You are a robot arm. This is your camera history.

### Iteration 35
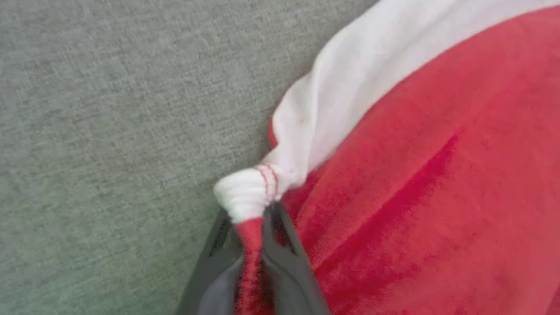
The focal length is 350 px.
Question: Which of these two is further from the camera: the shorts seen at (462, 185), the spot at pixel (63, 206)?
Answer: It's the shorts seen at (462, 185).

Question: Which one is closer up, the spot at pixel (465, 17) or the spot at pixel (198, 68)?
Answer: It looks like the spot at pixel (198, 68) is nearer.

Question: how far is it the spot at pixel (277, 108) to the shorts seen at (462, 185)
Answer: Around 2.7 inches.

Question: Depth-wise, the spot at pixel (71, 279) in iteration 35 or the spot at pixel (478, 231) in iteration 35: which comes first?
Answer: Should be the spot at pixel (71, 279) in iteration 35.

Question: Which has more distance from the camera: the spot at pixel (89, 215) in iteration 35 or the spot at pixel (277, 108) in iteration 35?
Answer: My answer is the spot at pixel (277, 108) in iteration 35.


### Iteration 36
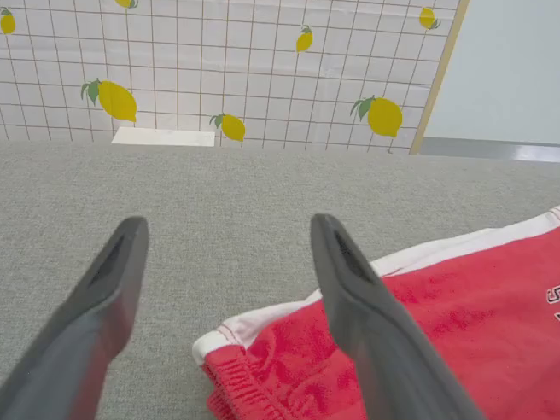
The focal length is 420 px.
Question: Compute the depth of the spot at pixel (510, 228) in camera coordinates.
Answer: Somewhere near 13.3 inches.


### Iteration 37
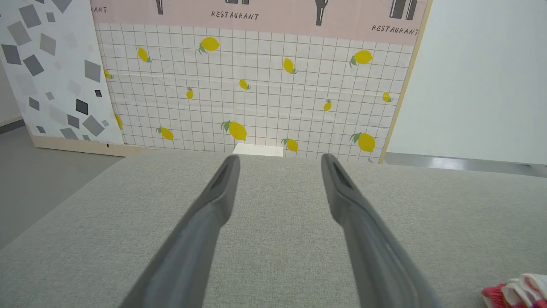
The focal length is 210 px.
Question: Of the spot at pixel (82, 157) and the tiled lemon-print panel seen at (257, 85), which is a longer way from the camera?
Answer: The spot at pixel (82, 157) is further away.

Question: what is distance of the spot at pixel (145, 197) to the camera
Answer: Close to 12.5 inches.

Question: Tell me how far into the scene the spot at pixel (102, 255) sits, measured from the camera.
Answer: Close to 9.0 inches.

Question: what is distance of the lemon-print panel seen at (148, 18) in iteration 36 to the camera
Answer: 30.3 inches or so.

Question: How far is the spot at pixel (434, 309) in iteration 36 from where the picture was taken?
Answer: Somewhere near 9.8 inches.

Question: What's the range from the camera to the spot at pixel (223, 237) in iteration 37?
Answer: Around 10.0 inches.

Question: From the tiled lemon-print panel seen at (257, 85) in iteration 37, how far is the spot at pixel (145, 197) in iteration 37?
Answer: About 25.6 inches apart.

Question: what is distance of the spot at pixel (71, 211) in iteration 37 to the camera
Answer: Maybe 11.5 inches.

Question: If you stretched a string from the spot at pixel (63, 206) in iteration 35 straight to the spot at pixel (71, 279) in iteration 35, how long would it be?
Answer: Approximately 0.8 inches.

